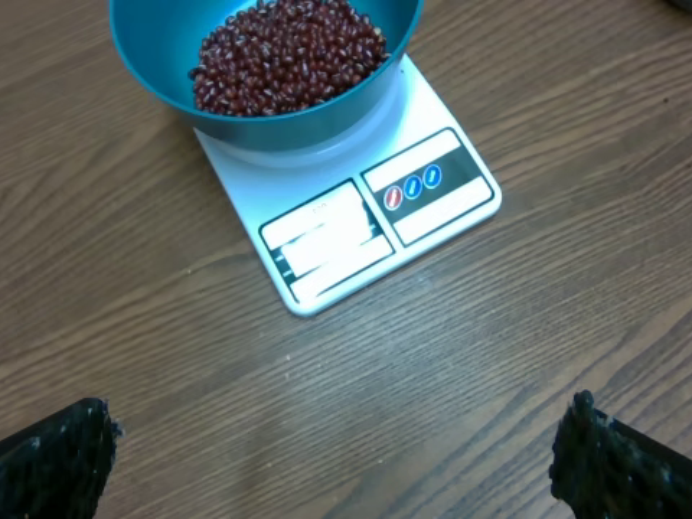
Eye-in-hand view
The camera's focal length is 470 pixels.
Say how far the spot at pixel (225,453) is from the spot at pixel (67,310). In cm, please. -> 14.2cm
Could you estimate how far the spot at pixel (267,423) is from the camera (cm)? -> 27.5cm
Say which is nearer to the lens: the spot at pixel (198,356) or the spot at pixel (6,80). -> The spot at pixel (198,356)
